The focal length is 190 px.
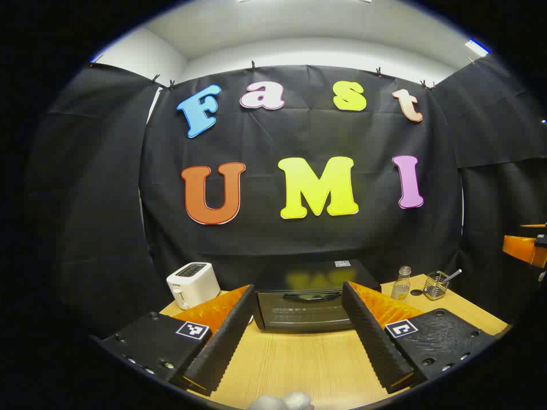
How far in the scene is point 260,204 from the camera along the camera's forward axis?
742 mm

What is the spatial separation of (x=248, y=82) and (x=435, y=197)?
3.975 ft

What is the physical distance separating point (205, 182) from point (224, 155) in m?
0.159

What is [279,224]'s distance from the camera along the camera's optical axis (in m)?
0.723

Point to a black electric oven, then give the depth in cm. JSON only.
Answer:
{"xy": [305, 298], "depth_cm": 35.5}

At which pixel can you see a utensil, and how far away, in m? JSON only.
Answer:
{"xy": [439, 283], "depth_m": 0.354}

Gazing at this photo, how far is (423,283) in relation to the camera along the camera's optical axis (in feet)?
1.556

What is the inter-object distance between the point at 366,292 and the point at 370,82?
1.189 metres

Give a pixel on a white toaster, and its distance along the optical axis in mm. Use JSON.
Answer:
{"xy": [192, 283], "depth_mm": 502}

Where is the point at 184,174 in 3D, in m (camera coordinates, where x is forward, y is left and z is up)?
(0.757, 0.410, 0.158)

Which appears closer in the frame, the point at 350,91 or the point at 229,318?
the point at 229,318

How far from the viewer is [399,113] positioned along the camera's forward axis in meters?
0.681

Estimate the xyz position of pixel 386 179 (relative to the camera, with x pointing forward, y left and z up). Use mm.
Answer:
(688, -493, 133)

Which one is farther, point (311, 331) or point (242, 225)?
point (242, 225)

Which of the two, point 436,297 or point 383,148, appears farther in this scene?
point 383,148

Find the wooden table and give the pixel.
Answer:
(302, 359)

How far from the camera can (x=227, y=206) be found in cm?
74.4

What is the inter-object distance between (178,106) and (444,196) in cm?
154.7

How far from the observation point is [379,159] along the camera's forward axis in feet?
2.297

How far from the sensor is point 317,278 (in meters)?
0.418

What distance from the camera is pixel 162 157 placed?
74.4cm
